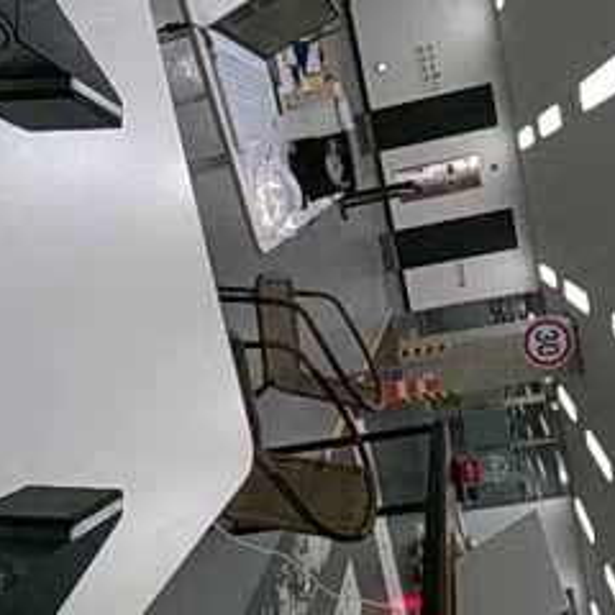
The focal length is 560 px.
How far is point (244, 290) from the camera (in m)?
1.889
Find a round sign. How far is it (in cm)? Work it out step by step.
Location: (549, 336)
Opposite edges: (524, 343), (575, 343)
Size in the image = 575 - 524 = 51 px
True size ≈ 45.5 cm
Depth = focal length · true size / size in the image = 560 · 45.5 / 51 = 499.6 cm
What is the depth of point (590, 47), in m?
5.160
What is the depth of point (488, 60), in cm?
975.7
